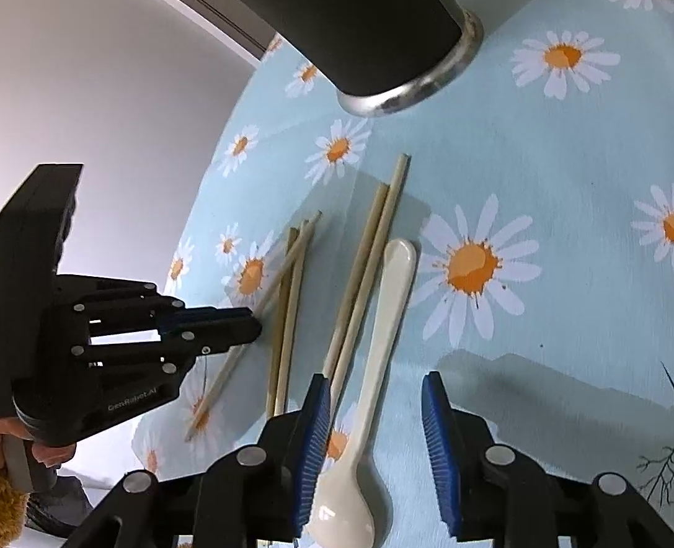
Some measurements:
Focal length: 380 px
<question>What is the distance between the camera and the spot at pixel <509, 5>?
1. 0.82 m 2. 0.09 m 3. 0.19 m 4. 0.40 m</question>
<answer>3. 0.19 m</answer>
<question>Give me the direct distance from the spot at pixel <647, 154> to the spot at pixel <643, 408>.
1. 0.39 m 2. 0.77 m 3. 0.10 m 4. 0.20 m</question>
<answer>3. 0.10 m</answer>
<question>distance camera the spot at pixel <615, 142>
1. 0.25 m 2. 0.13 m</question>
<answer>2. 0.13 m</answer>
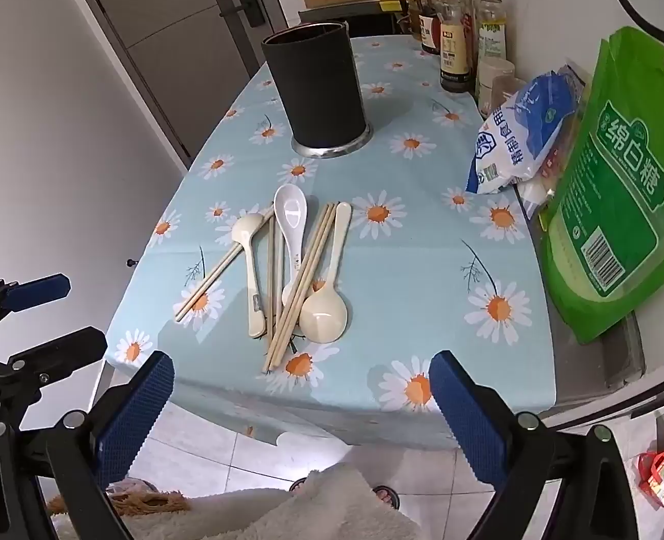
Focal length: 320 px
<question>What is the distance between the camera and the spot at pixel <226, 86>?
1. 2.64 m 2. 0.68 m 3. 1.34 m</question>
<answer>3. 1.34 m</answer>
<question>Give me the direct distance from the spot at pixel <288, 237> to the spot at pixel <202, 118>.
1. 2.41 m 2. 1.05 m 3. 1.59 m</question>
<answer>3. 1.59 m</answer>
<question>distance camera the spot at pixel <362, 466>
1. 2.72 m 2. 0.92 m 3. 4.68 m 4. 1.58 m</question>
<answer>2. 0.92 m</answer>
